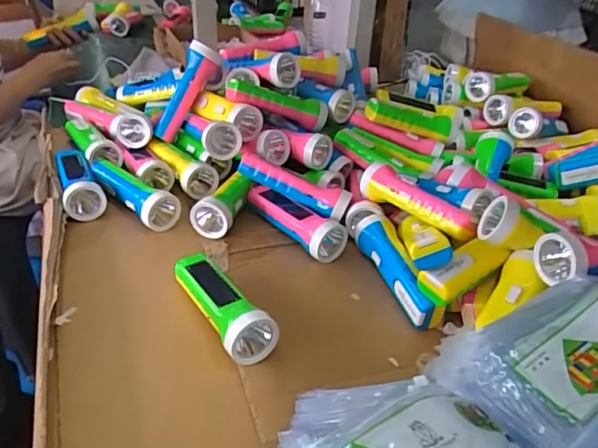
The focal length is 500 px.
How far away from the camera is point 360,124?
2.701 ft

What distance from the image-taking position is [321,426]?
407 mm

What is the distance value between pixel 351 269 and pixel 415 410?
0.249 m

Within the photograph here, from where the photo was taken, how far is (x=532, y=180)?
2.566 ft

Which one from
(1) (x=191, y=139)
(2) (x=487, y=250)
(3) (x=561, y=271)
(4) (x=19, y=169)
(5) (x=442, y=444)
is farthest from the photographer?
(4) (x=19, y=169)

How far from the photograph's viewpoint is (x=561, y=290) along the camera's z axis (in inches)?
17.55

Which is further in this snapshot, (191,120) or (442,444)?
(191,120)

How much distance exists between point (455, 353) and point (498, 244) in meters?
0.156

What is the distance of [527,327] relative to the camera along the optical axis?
42.6 cm

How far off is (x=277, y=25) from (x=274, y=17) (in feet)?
0.160

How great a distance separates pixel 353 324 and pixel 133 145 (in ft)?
1.556

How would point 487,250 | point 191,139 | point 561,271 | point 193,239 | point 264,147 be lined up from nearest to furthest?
point 561,271
point 487,250
point 193,239
point 264,147
point 191,139

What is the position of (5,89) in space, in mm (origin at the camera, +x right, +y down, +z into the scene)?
(-696, -321, 1184)

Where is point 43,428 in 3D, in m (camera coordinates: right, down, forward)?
(-0.211, 0.170, 0.412)

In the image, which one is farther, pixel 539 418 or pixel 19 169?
pixel 19 169

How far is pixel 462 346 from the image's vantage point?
0.445 meters

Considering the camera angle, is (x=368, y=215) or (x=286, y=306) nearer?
(x=286, y=306)

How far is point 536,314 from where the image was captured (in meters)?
0.434

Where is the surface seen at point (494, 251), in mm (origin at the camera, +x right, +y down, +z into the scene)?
(216, 31, 552)

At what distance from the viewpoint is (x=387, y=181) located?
67.1 cm

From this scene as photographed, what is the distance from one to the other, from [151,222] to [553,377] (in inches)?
19.93

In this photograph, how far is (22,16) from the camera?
1401mm

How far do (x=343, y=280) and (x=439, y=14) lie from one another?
3.116 ft
